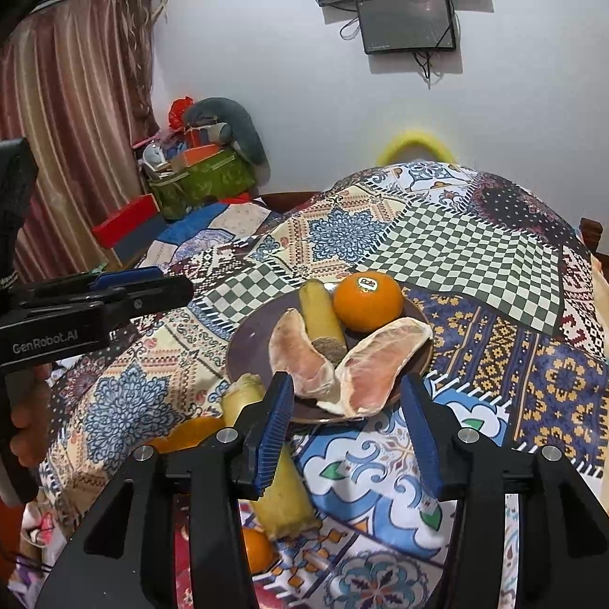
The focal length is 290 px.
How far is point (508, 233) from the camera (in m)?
0.389
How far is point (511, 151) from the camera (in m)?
0.987
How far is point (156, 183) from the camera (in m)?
1.346
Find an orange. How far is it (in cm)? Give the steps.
Location: (367, 301)
Edge pixels: (336, 315), (398, 284)
Apparent size = √((398 - 336)² + (315 - 284)²) = 69 px
Actual size ≈ 6.4 cm
Distance from the camera = focal length · actual size / apparent size = 290 · 6.4 / 69 = 26.9 cm
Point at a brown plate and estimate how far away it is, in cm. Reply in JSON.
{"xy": [248, 347], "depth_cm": 27.5}
